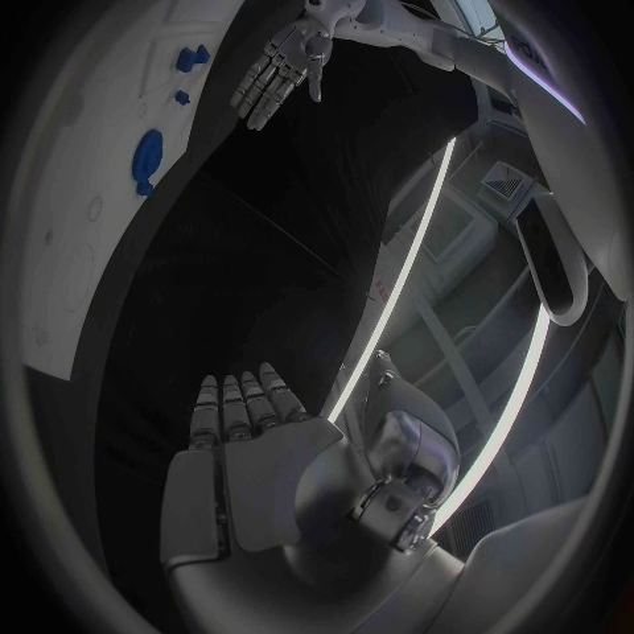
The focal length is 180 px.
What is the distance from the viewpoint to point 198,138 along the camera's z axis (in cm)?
27.3

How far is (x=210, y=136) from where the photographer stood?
1.024 feet
